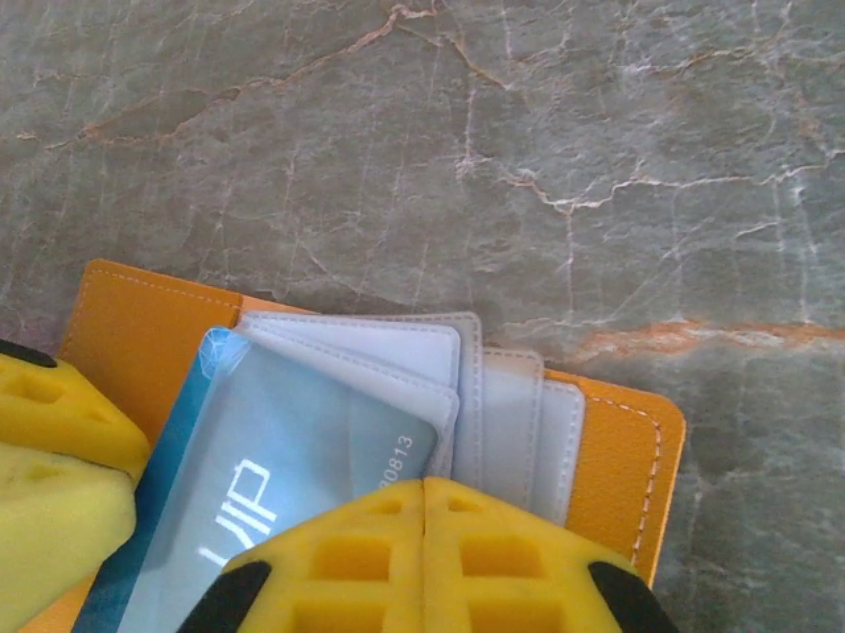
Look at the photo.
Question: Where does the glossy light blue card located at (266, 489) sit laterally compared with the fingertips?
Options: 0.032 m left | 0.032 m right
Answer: 0.032 m left

